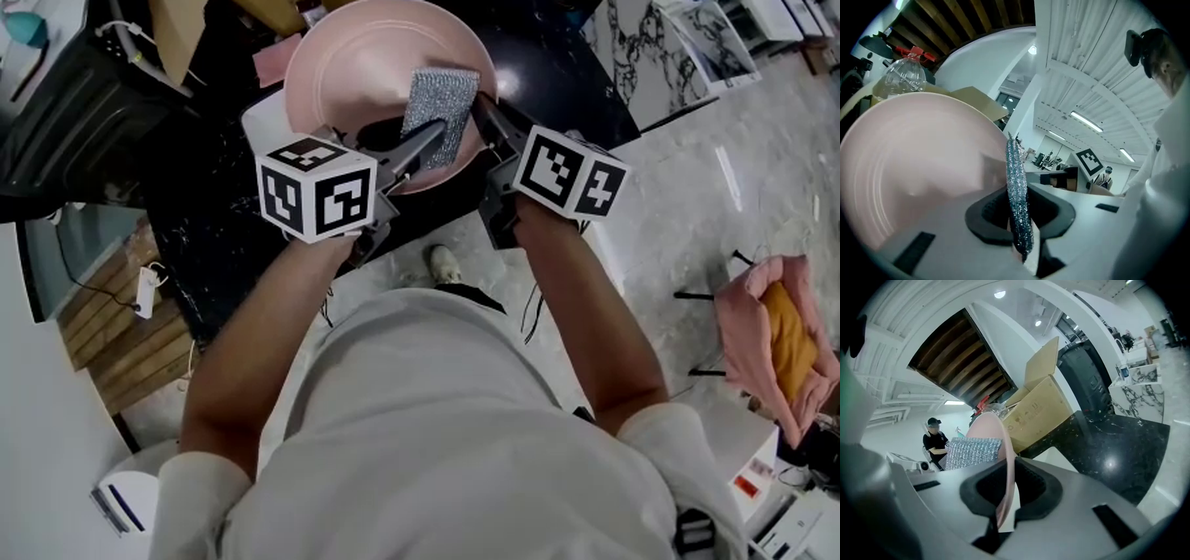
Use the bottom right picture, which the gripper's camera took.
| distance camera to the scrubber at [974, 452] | 101 mm. |
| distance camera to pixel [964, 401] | 1961 mm. |
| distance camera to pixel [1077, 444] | 278 mm. |
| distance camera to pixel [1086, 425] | 317 mm. |
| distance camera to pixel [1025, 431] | 481 mm. |
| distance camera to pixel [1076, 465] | 214 mm. |
